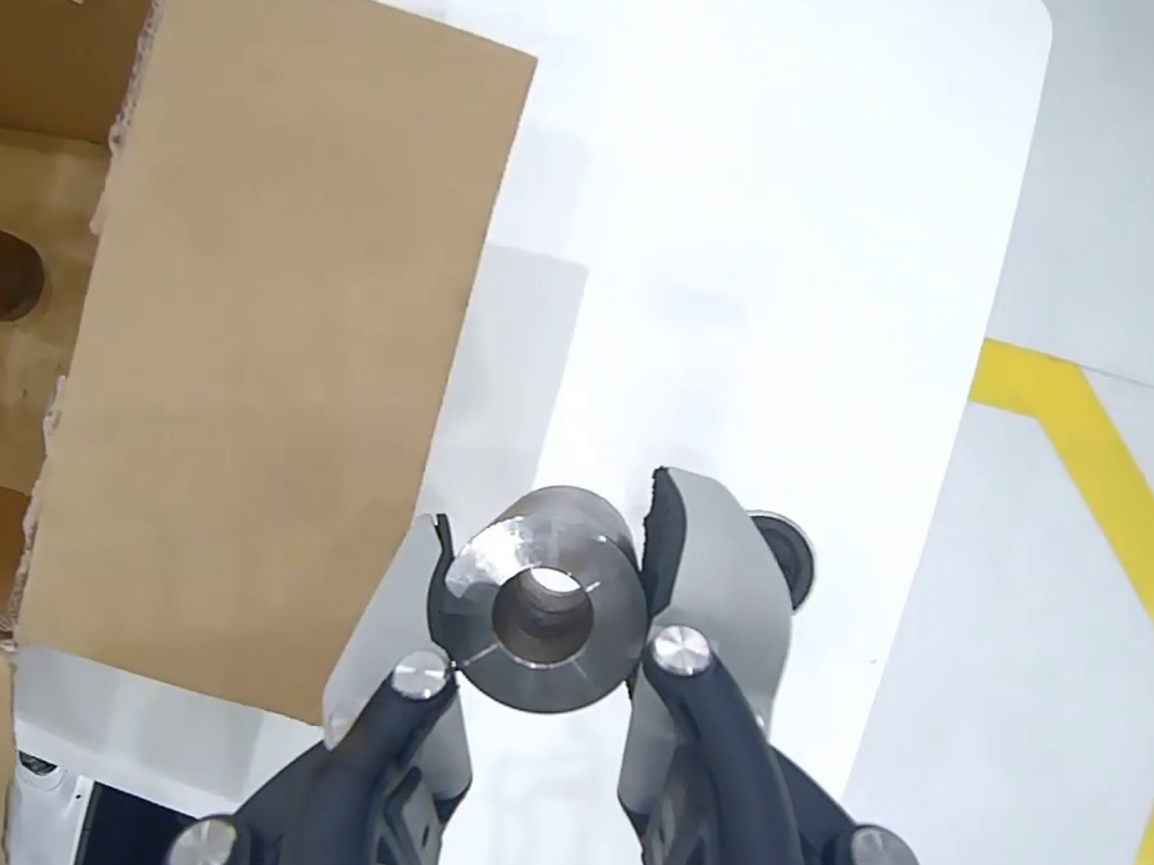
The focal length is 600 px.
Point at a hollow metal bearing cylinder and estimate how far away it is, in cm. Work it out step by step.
Pixel: (543, 607)
Endpoints: (444, 623), (640, 581)
Size in the image = √((640 - 444)² + (623 - 581)²) = 200 px
Real size ≈ 3.5 cm
Depth = focal length × real size / size in the image = 600 × 3.5 / 200 = 10.5 cm
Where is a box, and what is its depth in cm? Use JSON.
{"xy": [249, 175], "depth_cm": 18.1}
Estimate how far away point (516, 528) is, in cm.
10.3
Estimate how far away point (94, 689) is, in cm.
36.4
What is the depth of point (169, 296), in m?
0.184
